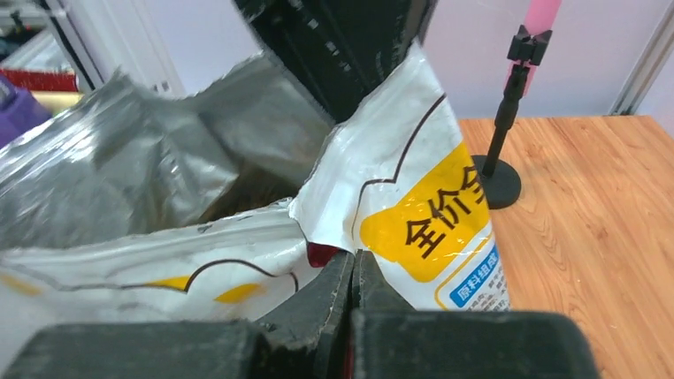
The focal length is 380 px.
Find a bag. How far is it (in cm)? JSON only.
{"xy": [389, 200], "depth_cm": 16.1}
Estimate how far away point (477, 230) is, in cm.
16.6
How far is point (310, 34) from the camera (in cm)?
14.3
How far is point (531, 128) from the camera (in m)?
0.70
